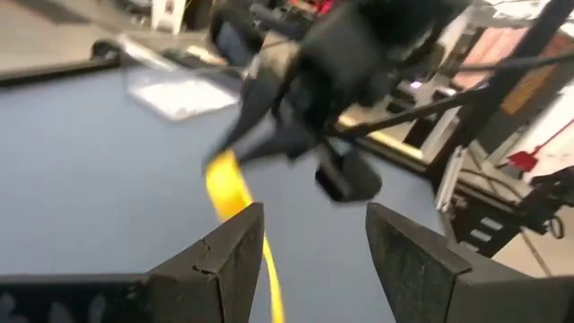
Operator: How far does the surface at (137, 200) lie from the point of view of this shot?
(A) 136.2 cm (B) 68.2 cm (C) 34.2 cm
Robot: C
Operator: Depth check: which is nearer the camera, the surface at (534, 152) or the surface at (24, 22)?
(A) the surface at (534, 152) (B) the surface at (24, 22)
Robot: B
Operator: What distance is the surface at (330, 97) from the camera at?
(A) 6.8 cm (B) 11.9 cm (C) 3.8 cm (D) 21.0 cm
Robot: D
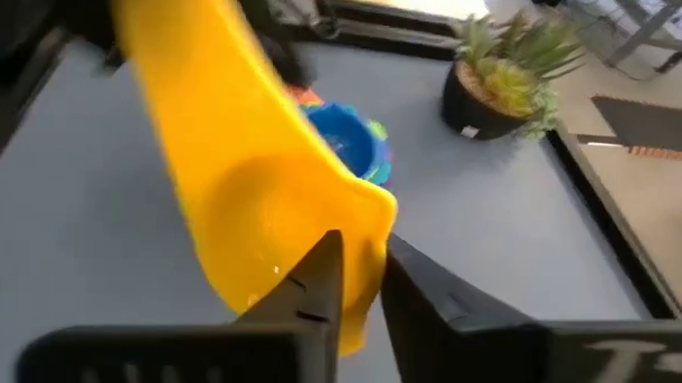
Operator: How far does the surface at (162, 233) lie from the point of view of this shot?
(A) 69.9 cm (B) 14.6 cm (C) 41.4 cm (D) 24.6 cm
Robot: D
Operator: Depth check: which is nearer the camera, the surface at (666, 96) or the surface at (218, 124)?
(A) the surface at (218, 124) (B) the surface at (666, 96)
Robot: A
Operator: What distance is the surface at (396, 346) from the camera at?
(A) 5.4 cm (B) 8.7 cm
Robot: B
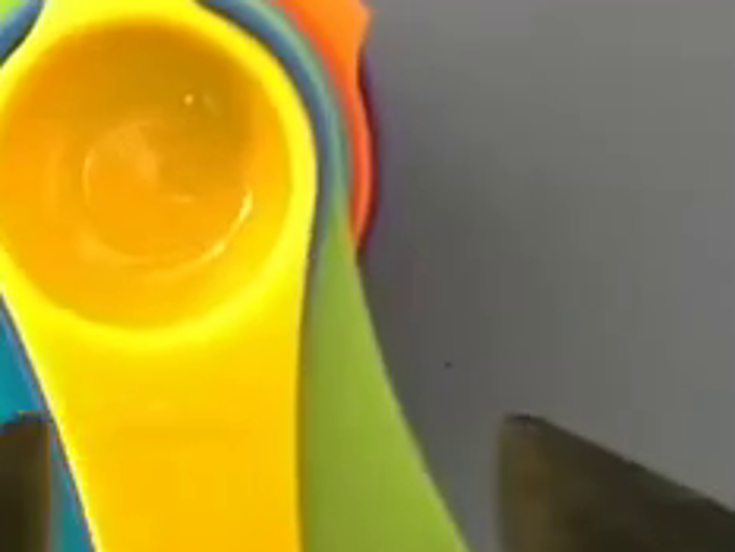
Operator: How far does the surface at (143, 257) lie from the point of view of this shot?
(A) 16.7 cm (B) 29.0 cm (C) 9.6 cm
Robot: A
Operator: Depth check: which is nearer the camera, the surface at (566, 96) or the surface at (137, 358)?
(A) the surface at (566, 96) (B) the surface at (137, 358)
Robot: B
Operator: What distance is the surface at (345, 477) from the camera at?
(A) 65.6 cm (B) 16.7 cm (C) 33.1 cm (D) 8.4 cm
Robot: B
